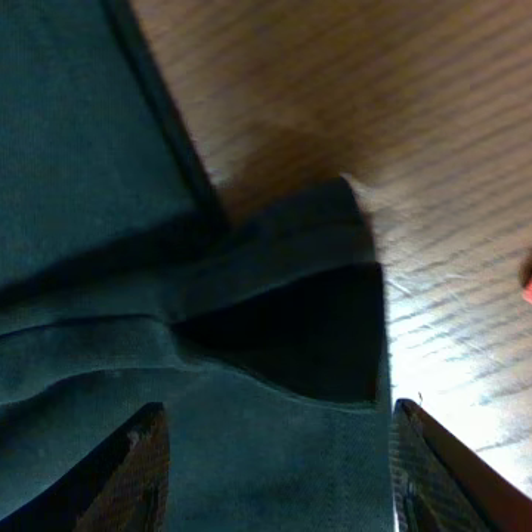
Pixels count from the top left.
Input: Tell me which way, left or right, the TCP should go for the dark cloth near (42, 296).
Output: Left.
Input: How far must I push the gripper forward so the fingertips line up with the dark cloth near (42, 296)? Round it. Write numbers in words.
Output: Five centimetres.
